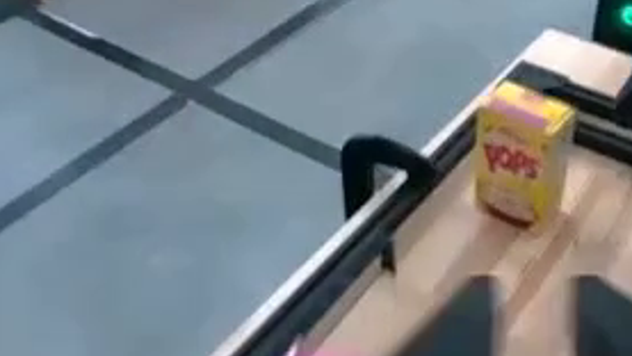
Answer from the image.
how about the spot at pixel 51,96, is it farther than 5 meters from the camera
Answer yes or no. Answer: No
How far is the spot at pixel 263,76 beyond the spot at pixel 261,199 as seen from the camera? [m] Number only. Answer: 0.5
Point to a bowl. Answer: Not in this picture
